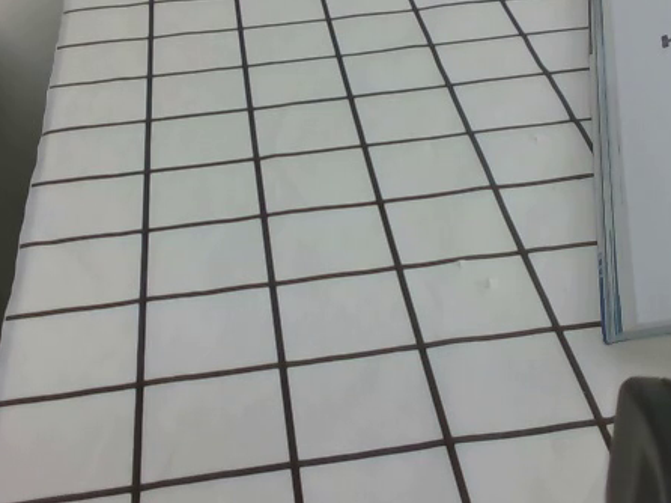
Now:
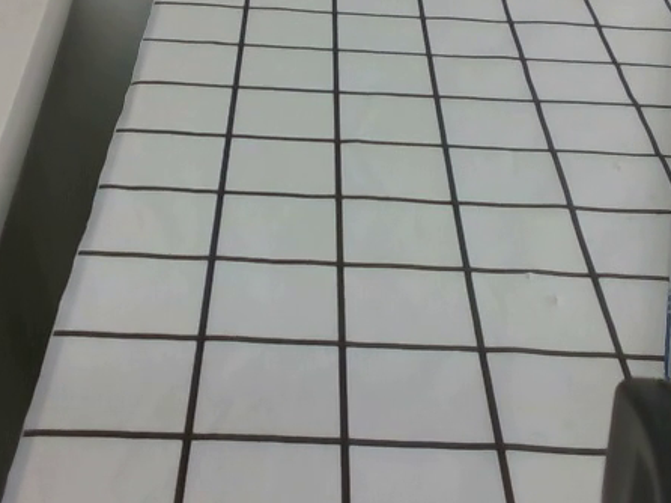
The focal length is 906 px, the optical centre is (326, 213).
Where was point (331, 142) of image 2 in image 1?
[251, 161]
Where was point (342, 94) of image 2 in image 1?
[256, 110]
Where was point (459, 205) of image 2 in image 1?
[384, 203]
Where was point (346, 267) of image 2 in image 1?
[279, 286]
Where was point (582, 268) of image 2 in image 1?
[511, 247]
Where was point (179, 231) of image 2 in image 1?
[107, 278]
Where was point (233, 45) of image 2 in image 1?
[142, 79]
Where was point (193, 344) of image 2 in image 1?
[132, 391]
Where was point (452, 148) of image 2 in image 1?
[371, 147]
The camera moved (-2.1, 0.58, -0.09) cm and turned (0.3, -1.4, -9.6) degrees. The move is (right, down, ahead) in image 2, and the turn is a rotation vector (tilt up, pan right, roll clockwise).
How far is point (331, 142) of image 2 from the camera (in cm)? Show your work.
Match in image 1: (251, 161)
Lens distortion: small
With the camera's turn undone = (251, 161) rotated by (-0.3, 1.4, 9.6) degrees = (282, 156)
Parallax in x = 282 - 331 = -49 px
Pixels from centre = 282 - 326 = -44 px
Depth = (focal length × move right - pixels from centre × move ahead) / parallax = (906 × (-2.1) - (-44) × (-0.09)) / (-49) = (-1902.6 - 3.96) / (-49) = -1906.56 / (-49) = 38.9 cm
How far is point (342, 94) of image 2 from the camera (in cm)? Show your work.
Match in image 1: (256, 110)
Lens distortion: small
With the camera's turn undone = (256, 110) rotated by (-0.3, 1.4, 9.6) degrees = (296, 107)
Parallax in x = 296 - 342 = -46 px
Pixels from centre = 296 - 326 = -30 px
Depth = (focal length × move right - pixels from centre × move ahead) / parallax = (906 × (-2.1) - (-30) × (-0.09)) / (-46) = (-1902.6 - 2.7) / (-46) = -1905.3 / (-46) = 41.4 cm
